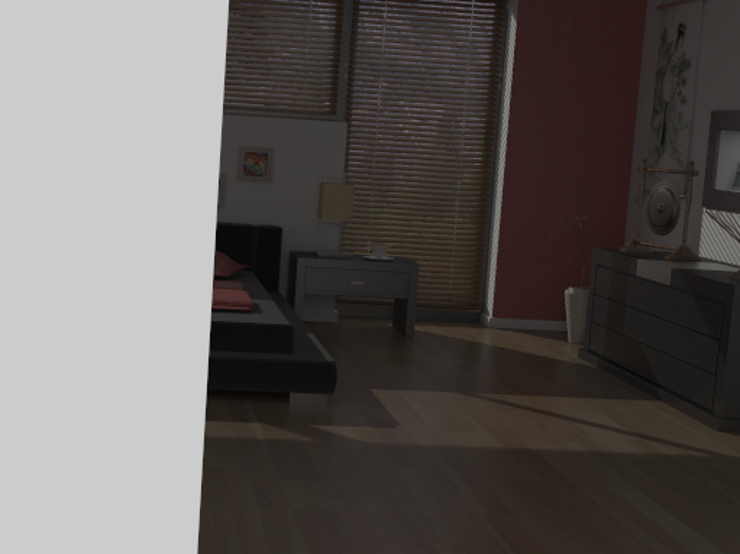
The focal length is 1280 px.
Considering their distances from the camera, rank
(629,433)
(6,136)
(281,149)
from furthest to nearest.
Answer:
1. (281,149)
2. (629,433)
3. (6,136)

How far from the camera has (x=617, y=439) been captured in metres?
5.11

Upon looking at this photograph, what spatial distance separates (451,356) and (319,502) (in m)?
3.00

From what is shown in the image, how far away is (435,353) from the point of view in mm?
6866

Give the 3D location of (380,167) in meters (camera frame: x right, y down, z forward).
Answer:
(0.06, -0.68, 7.99)

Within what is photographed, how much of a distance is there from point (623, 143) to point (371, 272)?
74.2 inches

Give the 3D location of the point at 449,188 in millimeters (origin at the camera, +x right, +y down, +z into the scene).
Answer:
(492, -550, 8068)

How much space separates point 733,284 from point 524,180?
106 inches

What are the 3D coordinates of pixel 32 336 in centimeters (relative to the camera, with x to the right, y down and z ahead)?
(-34, 6, 128)

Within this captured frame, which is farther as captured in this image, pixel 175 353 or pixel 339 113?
pixel 339 113

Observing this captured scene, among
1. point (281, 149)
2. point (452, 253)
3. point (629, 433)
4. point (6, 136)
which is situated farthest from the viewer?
point (452, 253)

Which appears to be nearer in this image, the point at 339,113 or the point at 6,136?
the point at 6,136

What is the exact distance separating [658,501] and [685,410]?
1.57 meters

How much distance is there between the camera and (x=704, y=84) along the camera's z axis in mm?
7105

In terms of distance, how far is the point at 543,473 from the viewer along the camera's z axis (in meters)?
4.46

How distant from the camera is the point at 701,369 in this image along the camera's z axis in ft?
18.6

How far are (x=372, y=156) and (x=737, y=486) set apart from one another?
3.95 m

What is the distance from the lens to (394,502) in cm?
395

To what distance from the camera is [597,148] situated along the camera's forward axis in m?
8.02

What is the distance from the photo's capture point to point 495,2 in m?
7.99

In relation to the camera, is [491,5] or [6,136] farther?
[491,5]

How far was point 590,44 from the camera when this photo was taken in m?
7.94

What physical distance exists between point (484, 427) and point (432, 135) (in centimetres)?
324
